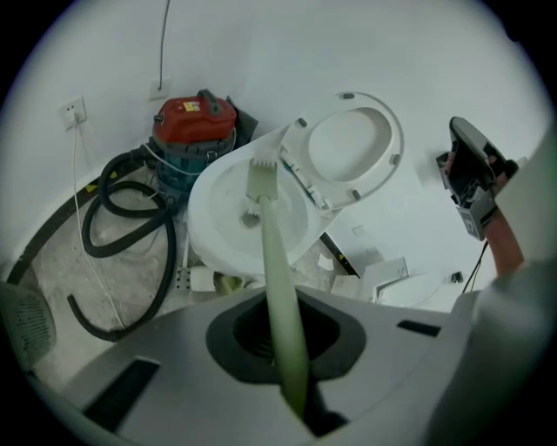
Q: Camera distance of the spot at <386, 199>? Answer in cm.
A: 72 cm
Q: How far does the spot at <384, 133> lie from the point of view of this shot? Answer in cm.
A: 32 cm
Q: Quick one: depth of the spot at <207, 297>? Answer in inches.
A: 20 in
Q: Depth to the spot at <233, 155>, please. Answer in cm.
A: 36 cm
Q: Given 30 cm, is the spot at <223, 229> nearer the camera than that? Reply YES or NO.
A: NO
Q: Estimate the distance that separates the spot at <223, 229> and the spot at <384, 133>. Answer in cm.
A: 64 cm
